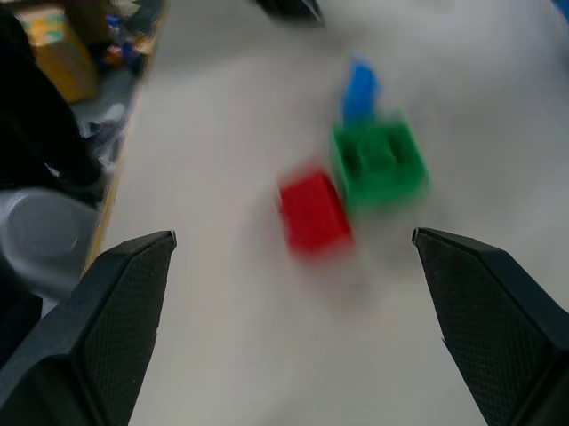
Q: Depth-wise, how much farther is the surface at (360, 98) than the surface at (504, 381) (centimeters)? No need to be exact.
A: Something like 11 centimeters.
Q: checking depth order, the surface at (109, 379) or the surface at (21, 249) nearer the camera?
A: The surface at (109, 379) is the nearer one.
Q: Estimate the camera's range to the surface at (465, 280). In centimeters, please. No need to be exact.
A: 8 centimeters or so.
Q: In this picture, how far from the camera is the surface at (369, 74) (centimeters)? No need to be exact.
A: Its depth is about 19 centimeters.
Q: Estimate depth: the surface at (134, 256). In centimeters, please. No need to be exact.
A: Depth: 8 centimeters.
